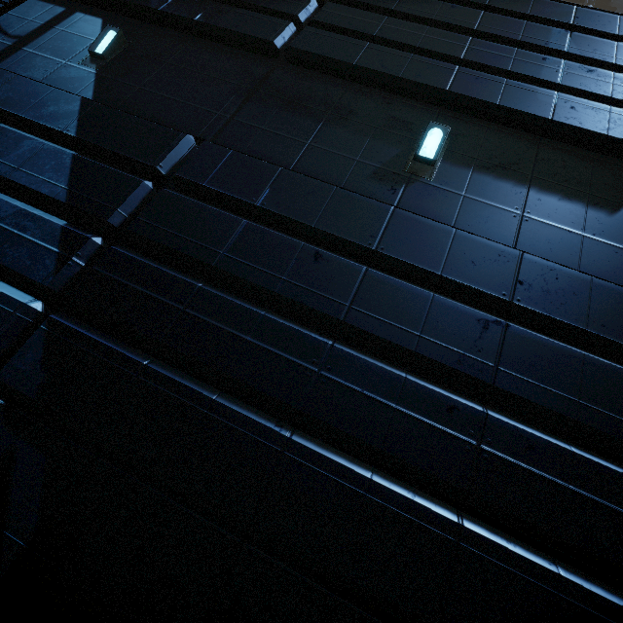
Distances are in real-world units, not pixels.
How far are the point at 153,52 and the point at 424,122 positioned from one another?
476 centimetres

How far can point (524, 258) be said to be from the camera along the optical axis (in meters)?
3.45

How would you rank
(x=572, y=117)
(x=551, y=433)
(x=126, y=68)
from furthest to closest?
(x=126, y=68)
(x=572, y=117)
(x=551, y=433)

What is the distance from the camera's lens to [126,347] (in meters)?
3.05

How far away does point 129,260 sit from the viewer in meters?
3.38

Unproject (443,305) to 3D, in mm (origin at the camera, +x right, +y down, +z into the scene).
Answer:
(1358, -65, 3207)

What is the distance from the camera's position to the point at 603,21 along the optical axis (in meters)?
5.53

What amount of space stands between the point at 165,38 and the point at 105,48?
103 cm

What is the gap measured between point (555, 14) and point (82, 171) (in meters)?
8.30

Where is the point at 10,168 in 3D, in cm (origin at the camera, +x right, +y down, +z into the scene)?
(-379, -179, 392)

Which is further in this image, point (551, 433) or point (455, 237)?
point (455, 237)

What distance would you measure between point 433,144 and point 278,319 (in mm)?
3350

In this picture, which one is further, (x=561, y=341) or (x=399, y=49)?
(x=399, y=49)

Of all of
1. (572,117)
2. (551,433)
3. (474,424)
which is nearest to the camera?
(474,424)

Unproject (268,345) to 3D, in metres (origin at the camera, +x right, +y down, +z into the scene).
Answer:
(-0.42, 0.32, 3.01)

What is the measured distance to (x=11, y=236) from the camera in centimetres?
350

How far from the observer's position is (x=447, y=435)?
2.69 metres

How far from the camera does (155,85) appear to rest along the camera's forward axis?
4.98 metres

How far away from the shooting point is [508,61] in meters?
4.99

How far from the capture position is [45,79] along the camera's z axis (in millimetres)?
5012

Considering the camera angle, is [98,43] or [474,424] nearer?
[474,424]

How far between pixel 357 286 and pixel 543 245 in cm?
245

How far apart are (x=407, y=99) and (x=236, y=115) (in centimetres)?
270
